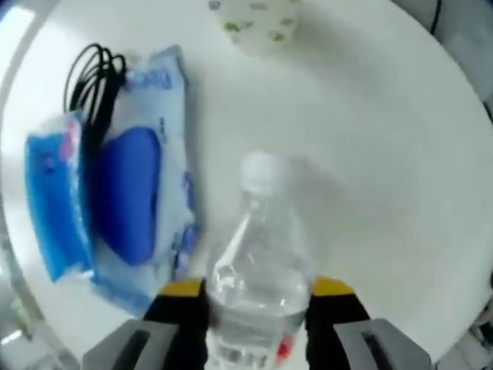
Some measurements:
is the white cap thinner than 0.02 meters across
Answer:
no
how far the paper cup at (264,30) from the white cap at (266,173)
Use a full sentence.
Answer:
Going straight from the paper cup at (264,30) to the white cap at (266,173) covers 0.091 meters.
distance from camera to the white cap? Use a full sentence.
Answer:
Judging by eye, the white cap is 0.122 meters from the camera.
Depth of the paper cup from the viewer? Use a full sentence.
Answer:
From the viewpoint of this photo, the paper cup is 0.084 meters away.
